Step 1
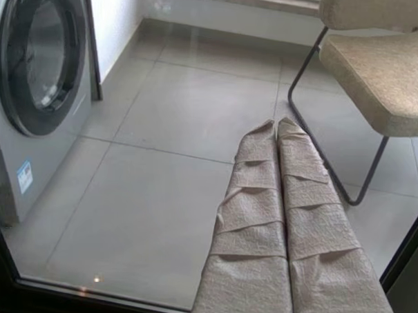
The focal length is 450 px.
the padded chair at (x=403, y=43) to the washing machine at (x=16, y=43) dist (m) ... 1.31
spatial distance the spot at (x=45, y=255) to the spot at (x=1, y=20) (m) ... 0.67
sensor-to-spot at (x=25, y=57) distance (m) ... 1.16
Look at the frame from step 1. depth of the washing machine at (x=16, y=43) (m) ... 1.12
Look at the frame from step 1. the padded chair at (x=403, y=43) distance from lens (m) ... 1.64
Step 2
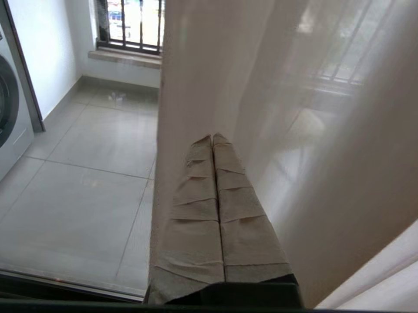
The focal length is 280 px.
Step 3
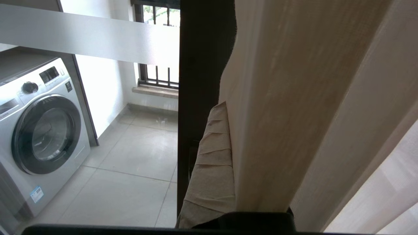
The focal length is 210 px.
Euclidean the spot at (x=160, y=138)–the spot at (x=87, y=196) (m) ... 0.73
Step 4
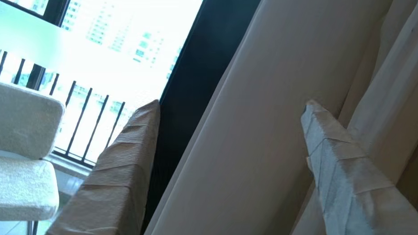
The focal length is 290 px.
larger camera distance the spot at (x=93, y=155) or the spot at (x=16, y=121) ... spot at (x=93, y=155)
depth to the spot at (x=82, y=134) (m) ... 2.13
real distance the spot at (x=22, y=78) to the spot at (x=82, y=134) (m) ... 0.58
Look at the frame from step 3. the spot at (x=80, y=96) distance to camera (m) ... 1.47
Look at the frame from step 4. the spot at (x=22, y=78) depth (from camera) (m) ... 2.09
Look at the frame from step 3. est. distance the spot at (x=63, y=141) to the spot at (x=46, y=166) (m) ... 0.20
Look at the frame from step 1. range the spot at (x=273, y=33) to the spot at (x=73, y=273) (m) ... 1.46
